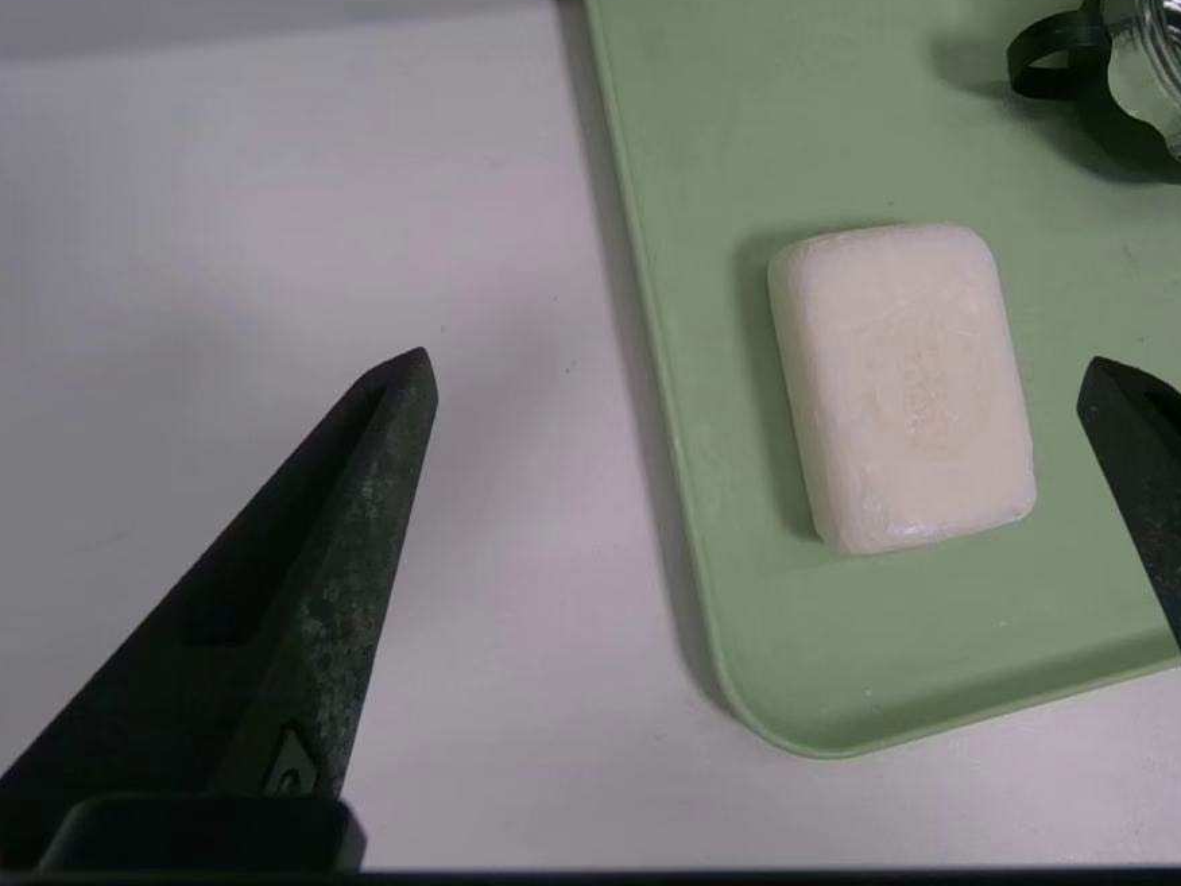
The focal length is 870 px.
Q: if the fingers only open to 16 centimeters, is the white soap bar narrow enough for them? Reply YES or NO.
A: YES
Q: Considering only horizontal position, should the white soap bar be moved right or left to be centred in the frame?
A: Left
Q: which way does the green tray at (x=805, y=31) move in the image to get to the white soap bar, up or down?
A: Down
Q: Does the green tray at (x=805, y=31) need to be pushed right or left to be horizontally centred in the photo?
A: Left
